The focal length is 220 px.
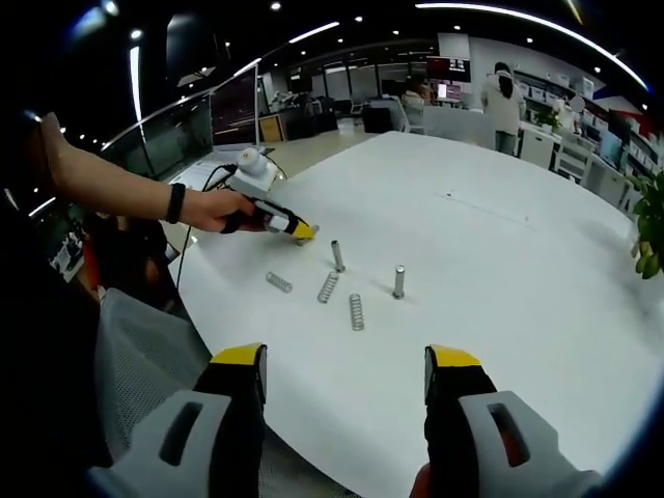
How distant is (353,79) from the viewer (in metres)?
4.216

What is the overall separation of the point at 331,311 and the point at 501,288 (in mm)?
272

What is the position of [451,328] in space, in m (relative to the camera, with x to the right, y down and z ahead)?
(0.148, 0.099, 0.254)

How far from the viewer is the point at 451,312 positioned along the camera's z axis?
0.889 ft

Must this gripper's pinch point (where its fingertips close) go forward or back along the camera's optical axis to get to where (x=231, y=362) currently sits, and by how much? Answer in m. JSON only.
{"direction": "back", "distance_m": 0.045}

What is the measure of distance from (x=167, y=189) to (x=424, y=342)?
0.433 m

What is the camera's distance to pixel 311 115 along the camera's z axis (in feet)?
14.420

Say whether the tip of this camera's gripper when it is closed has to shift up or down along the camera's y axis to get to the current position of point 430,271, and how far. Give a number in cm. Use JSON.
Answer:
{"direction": "up", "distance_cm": 3.3}

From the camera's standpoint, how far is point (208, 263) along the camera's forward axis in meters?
0.432

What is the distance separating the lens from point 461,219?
41.8 cm

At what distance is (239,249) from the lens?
0.449m

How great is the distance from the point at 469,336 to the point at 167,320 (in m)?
0.461

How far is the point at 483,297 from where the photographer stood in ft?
0.904

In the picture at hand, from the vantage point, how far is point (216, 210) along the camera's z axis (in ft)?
0.985

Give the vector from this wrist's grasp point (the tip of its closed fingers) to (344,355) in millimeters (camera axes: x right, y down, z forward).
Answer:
(2, 65, 129)

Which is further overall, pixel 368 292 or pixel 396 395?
pixel 368 292

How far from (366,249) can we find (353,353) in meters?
0.192

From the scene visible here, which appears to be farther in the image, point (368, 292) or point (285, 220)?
point (285, 220)

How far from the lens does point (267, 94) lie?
431.3 centimetres

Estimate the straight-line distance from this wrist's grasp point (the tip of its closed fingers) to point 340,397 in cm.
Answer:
13.6

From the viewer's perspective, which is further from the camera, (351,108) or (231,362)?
(351,108)

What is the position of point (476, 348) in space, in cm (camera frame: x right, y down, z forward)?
(17.5, 12.2, 22.4)

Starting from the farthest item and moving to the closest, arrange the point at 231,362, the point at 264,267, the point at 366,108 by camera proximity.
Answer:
the point at 366,108
the point at 264,267
the point at 231,362

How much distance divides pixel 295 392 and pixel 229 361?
0.606 feet

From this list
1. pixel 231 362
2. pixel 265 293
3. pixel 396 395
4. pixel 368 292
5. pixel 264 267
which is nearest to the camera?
pixel 231 362

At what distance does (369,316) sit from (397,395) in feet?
0.380

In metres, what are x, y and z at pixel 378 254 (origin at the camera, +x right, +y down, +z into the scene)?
(0.065, 0.002, 0.376)
